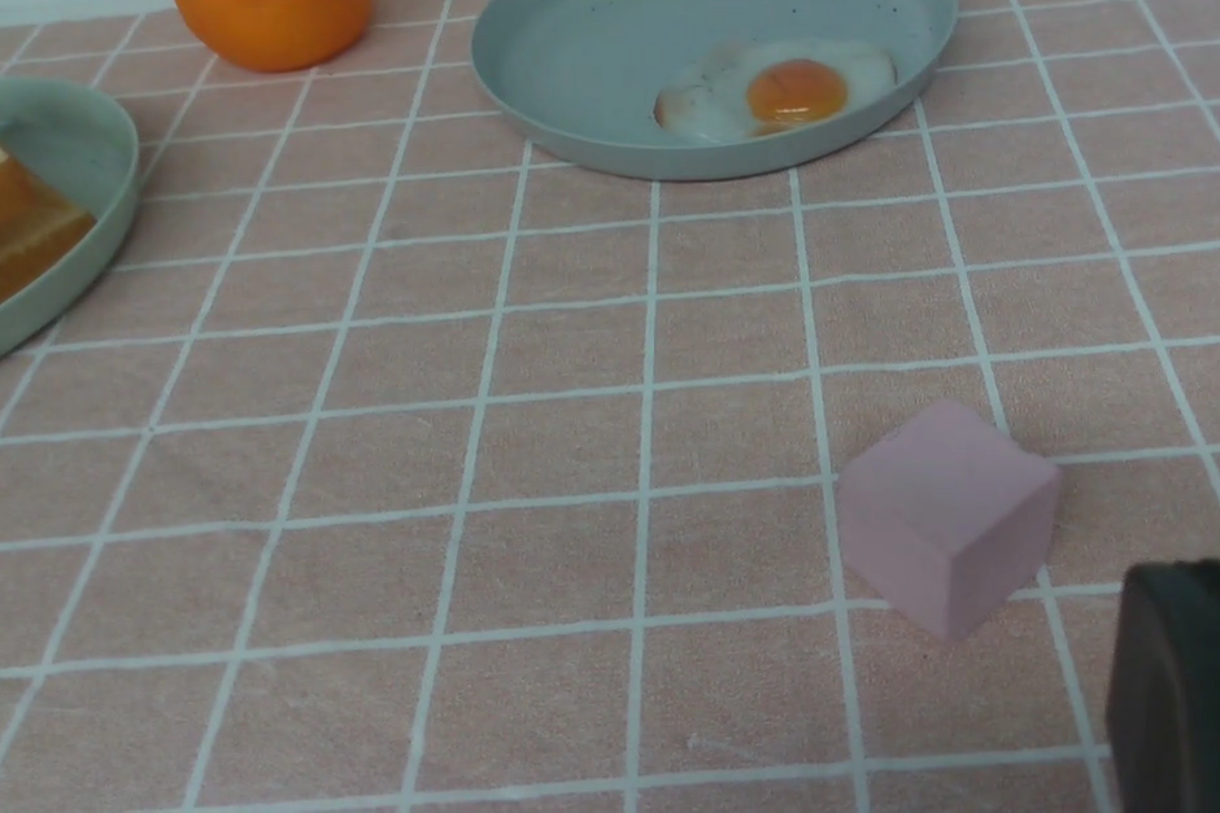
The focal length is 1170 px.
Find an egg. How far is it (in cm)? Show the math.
Pixel: (778, 90)
Edges: (655, 100), (894, 75)
Size in the image = sqrt((894 - 655)^2 + (100 - 75)^2) = 240 px
Physical size ≈ 8.9 cm
Depth = focal length * physical size / size in the image = 1170 * 8.9 / 240 = 43.4 cm
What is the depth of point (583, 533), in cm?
30.0
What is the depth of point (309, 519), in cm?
31.3
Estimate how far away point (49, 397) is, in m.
0.36
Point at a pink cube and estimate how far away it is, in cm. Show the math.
Pixel: (946, 516)
Edges: (886, 600), (1000, 431)
Size in the image = sqrt((1000 - 886)^2 + (600 - 431)^2) = 204 px
Physical size ≈ 4.7 cm
Depth = focal length * physical size / size in the image = 1170 * 4.7 / 204 = 27.0 cm
